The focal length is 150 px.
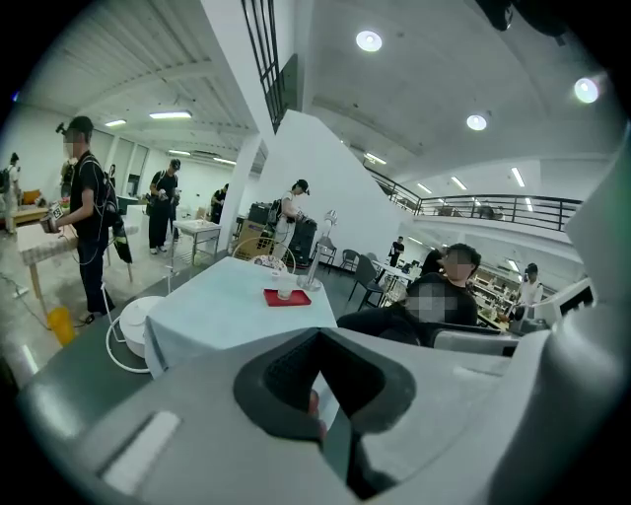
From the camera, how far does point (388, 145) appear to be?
5088mm

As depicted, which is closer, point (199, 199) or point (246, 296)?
point (246, 296)

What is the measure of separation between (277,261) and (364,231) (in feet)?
9.469

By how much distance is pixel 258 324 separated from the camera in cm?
42.1

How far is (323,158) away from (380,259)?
2.974 meters

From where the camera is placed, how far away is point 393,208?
143.43 inches

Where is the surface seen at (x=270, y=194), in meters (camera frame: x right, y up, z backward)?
(-1.056, 1.355, -3.162)

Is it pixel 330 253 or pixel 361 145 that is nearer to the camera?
pixel 330 253

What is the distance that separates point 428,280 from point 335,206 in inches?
112.99

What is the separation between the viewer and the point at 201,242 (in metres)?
1.803

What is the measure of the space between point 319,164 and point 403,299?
3.334 m

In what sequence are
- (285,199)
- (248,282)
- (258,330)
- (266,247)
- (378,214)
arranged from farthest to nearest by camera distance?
1. (378,214)
2. (266,247)
3. (285,199)
4. (248,282)
5. (258,330)

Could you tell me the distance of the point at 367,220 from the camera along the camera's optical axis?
3620 mm

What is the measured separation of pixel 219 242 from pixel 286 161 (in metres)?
2.292

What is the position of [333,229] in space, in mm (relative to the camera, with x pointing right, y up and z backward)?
(398, 605, -3535)

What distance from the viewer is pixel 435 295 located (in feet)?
2.669

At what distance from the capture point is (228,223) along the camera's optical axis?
2410mm

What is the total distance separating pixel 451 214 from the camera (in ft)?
13.288

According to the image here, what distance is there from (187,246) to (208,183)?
3334 mm

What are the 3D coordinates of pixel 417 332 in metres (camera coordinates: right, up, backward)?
(0.619, -0.485, -0.755)

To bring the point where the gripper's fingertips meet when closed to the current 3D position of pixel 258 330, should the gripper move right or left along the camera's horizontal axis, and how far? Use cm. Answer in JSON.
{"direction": "left", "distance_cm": 18.1}

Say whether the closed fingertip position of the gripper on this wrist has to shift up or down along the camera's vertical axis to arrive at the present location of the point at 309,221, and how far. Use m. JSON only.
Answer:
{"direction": "up", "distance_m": 0.693}

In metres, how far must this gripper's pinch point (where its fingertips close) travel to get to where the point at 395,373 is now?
0.067

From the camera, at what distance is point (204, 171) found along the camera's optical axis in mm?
4157

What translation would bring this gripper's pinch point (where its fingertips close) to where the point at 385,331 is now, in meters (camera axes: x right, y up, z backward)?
(0.412, -0.428, -0.708)

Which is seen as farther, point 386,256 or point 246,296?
point 386,256

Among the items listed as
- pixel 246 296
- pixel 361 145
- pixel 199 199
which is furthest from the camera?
pixel 361 145
